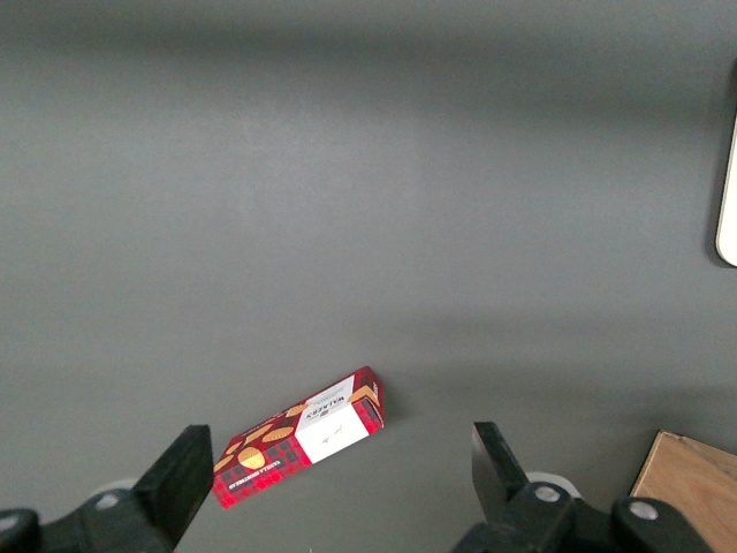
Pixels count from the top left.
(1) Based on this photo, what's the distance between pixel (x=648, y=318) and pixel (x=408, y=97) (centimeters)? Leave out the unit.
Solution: 40.3
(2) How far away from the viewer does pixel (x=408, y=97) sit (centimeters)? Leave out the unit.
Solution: 51.4
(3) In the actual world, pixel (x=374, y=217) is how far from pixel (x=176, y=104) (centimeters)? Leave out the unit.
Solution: 26.6
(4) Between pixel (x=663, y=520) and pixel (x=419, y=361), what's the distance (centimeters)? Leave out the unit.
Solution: 48.4
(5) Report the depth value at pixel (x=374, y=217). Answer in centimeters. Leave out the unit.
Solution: 53.9
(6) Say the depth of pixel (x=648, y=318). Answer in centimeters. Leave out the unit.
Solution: 55.8
